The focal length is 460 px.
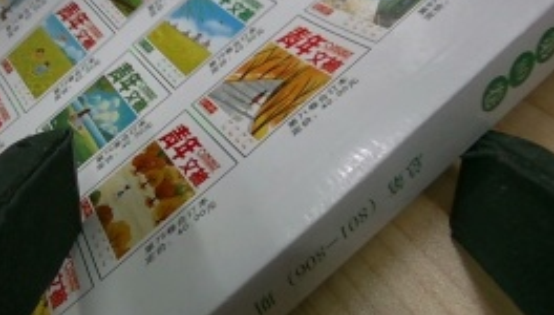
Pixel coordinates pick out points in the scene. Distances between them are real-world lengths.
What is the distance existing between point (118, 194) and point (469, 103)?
0.225 feet

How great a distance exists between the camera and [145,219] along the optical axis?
0.288ft

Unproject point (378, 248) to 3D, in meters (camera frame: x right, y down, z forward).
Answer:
(0.022, 0.020, 0.106)

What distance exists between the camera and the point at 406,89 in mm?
84

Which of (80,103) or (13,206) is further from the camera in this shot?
(80,103)

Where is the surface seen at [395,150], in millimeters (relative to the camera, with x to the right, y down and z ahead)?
(19, -1, 79)

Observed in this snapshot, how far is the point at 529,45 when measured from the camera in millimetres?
84

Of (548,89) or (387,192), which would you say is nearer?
(387,192)

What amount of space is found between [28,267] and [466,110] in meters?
0.078

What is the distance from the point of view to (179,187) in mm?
89

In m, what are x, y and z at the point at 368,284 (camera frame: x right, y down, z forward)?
(0.019, 0.027, 0.103)

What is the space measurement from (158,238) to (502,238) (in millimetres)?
59

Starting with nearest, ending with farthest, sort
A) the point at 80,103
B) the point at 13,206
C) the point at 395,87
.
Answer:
the point at 13,206 → the point at 395,87 → the point at 80,103

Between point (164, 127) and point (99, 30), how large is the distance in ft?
0.181

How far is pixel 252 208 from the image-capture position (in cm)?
8.2

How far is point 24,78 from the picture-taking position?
0.130 meters

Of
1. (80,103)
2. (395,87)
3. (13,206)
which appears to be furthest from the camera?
(80,103)

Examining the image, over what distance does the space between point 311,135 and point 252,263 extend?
0.025 m

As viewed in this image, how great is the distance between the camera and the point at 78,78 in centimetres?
11.2

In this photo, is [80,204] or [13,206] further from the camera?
[80,204]

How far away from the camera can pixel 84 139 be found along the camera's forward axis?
0.100 meters

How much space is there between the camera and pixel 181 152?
9.2 cm

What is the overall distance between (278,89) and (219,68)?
15 millimetres
